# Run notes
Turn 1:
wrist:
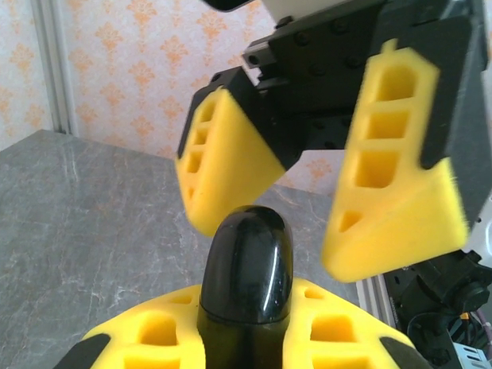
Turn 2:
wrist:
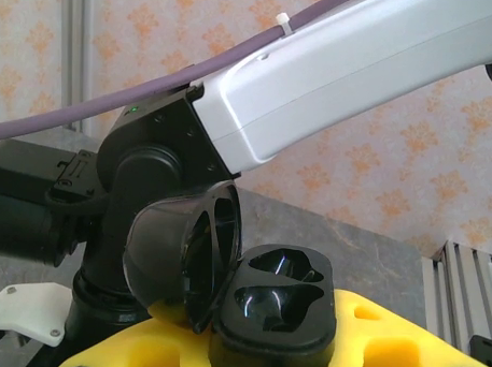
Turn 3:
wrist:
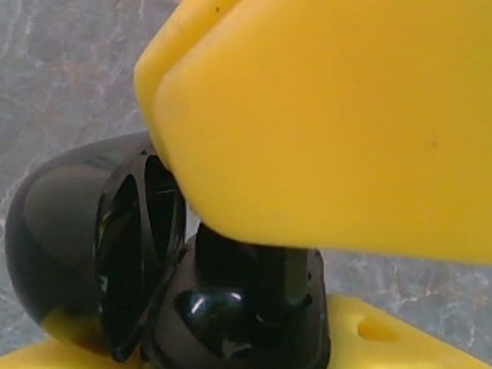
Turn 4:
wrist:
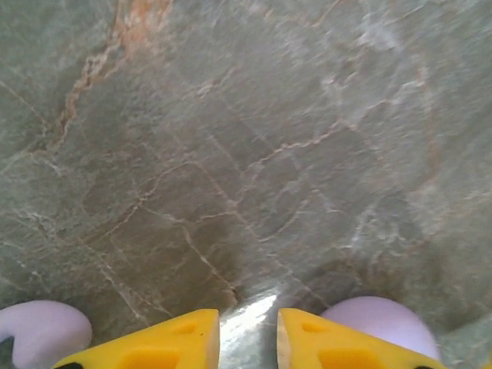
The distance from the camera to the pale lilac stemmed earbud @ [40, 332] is 3.0 inches.
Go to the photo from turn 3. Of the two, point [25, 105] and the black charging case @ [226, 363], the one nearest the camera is the black charging case @ [226, 363].
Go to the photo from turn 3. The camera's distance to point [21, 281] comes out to 2.6 inches.
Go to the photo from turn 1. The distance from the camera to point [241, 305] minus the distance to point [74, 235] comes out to -16.0 inches.
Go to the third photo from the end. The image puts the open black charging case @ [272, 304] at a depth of 3.2 inches.
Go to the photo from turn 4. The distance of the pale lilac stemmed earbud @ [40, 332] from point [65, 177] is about 1.3 inches.
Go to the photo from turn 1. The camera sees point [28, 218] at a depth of 18.9 inches.
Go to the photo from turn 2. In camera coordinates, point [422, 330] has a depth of 2.9 inches.
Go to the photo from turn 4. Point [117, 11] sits 3.2 inches from the camera.
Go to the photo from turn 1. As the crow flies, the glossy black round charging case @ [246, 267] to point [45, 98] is 31.8 inches.
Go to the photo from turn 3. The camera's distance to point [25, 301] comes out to 2.7 inches.
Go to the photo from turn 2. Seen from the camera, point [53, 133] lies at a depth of 30.5 inches.
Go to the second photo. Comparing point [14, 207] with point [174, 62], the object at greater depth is point [174, 62].
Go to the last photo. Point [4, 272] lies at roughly 3.2 inches from the camera.
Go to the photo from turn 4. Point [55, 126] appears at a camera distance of 3.2 inches.
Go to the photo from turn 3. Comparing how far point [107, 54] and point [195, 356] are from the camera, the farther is point [107, 54].
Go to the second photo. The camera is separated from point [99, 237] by 10.2 inches.
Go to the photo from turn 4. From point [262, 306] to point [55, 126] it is 2.8 inches.
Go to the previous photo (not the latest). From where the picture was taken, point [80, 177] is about 2.8 inches away.
